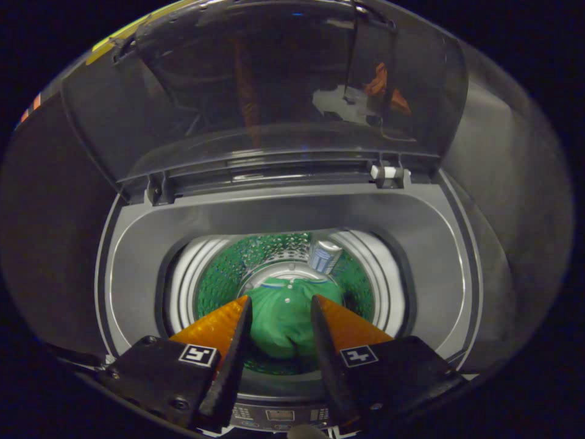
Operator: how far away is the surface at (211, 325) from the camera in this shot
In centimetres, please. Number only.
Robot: 9.3
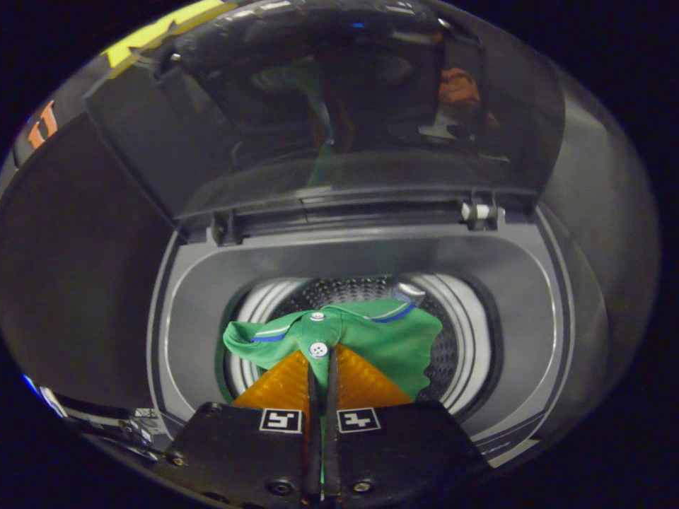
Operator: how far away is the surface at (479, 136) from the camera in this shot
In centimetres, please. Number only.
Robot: 12.0
